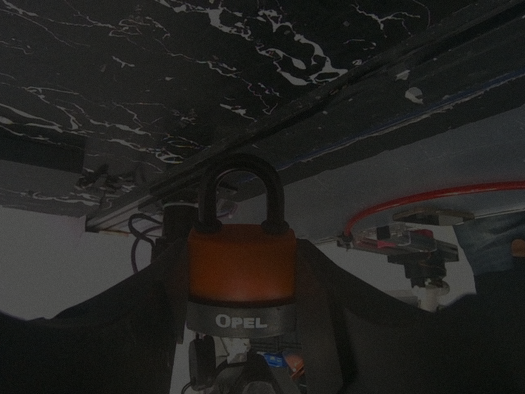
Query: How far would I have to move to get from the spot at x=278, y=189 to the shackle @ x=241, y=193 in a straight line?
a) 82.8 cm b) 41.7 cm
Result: b
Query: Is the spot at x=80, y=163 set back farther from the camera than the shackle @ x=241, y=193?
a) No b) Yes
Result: a
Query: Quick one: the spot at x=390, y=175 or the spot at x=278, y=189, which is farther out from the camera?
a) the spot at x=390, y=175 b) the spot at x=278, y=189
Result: a
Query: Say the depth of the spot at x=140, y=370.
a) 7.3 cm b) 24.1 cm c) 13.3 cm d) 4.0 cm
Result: a
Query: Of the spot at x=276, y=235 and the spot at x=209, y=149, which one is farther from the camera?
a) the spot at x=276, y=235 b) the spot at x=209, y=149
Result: b
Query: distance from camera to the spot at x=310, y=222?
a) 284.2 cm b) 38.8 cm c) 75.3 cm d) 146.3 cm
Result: c
